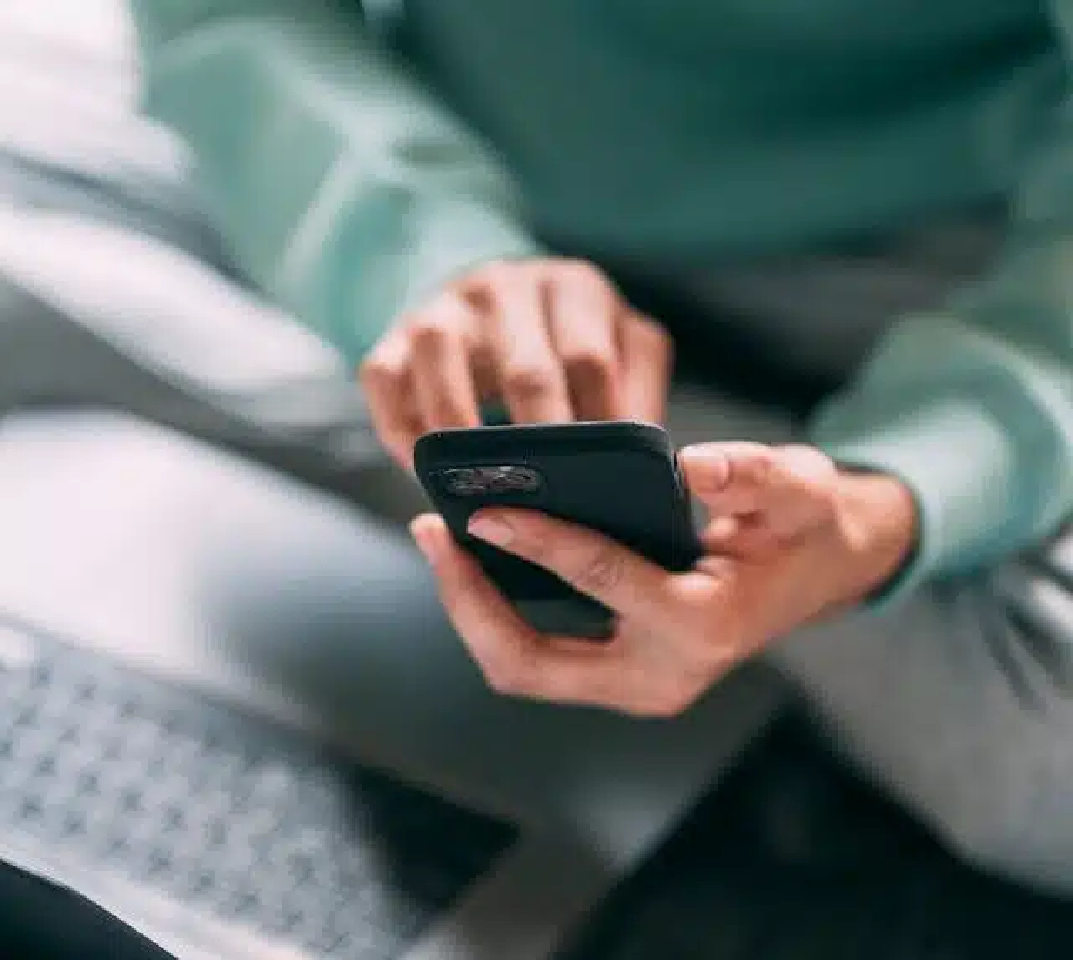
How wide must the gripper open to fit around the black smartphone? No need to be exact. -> 3 inches.
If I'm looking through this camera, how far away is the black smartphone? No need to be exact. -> 26 inches.
